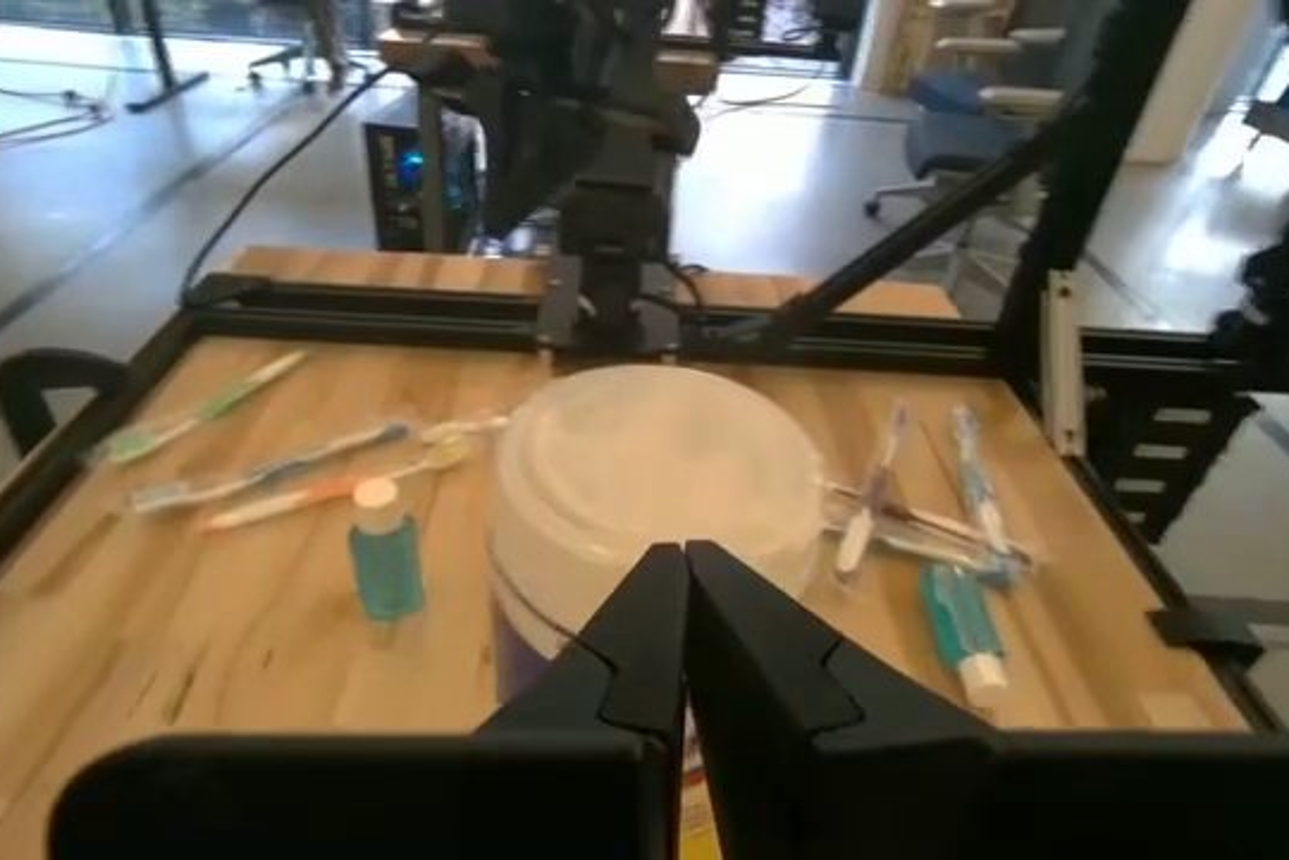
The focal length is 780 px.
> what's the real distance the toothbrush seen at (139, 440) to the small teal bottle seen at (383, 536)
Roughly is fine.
Approx. 28 cm
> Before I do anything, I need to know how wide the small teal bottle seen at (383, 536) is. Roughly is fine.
Approx. 3 cm
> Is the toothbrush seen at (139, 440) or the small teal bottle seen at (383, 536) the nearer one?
The small teal bottle
